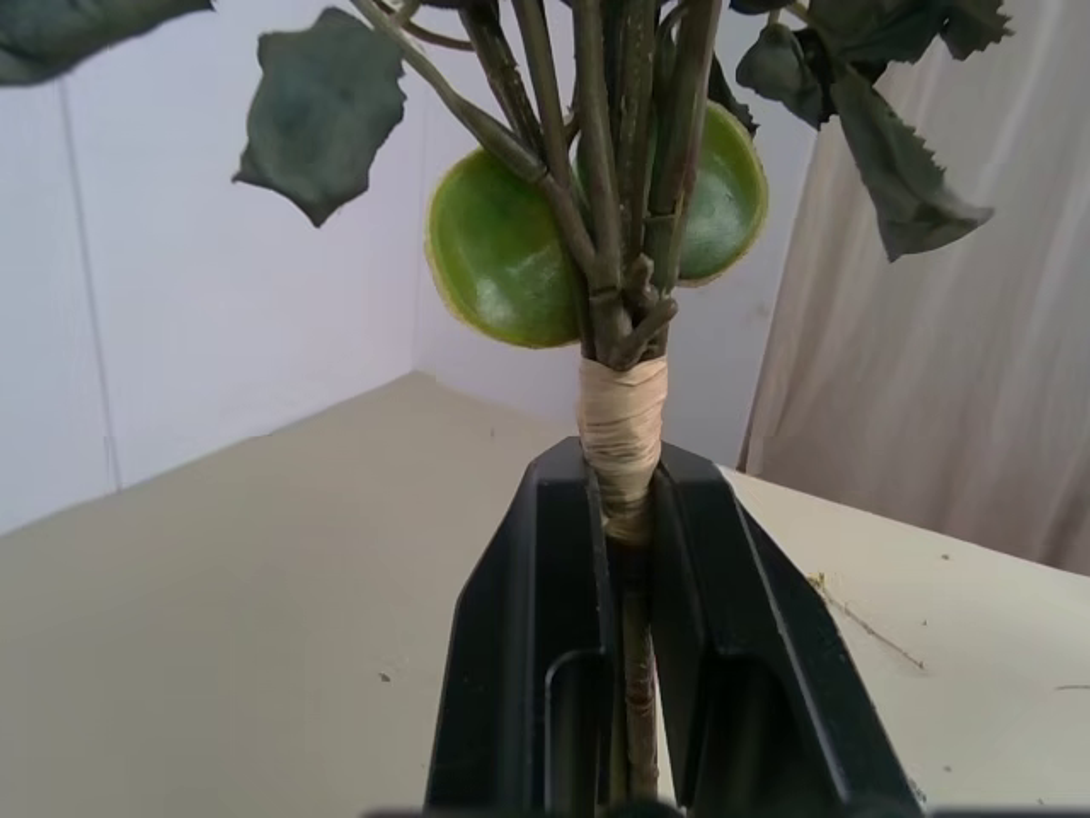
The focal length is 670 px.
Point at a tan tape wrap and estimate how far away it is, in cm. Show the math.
Position in the image: (619, 401)
Edge pixels: (613, 537), (624, 372)
Apparent size = √((624 − 613)² + (537 − 372)²) = 165 px
True size ≈ 2.1 cm
Depth = focal length × true size / apparent size = 670 × 2.1 / 165 = 8.5 cm
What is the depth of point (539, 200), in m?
0.082
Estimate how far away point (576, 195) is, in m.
0.079
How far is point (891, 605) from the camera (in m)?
0.532
